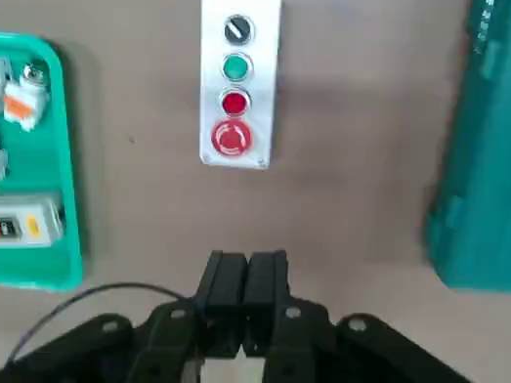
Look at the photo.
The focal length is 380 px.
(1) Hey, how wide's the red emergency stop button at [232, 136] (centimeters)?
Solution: Approximately 3.9 cm.
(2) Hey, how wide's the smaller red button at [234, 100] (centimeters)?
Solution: Approximately 2.4 cm.
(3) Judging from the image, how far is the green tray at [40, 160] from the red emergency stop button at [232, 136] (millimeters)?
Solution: approx 282 mm
